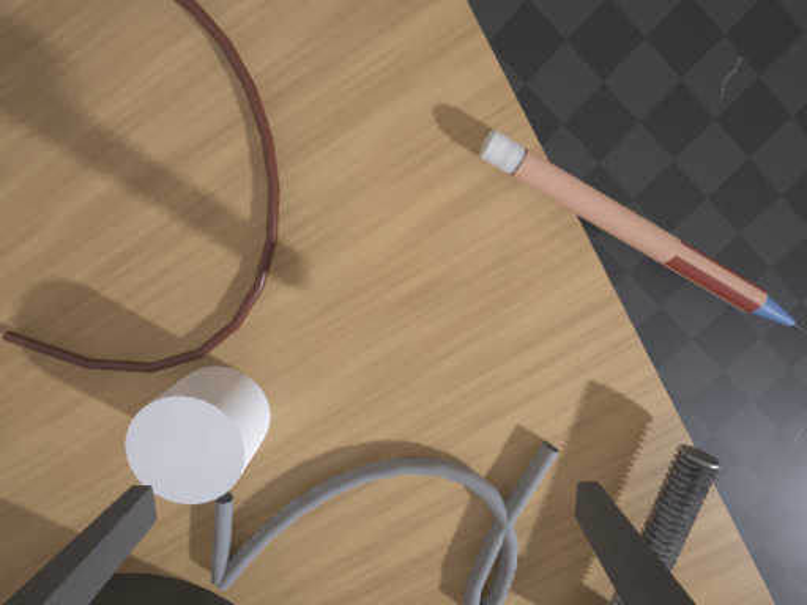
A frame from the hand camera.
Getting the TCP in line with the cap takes 4.7 cm to the left and 0.8 cm up.
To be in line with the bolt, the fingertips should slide 9.3 cm to the right.
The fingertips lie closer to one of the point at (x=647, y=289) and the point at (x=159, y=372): the point at (x=159, y=372).
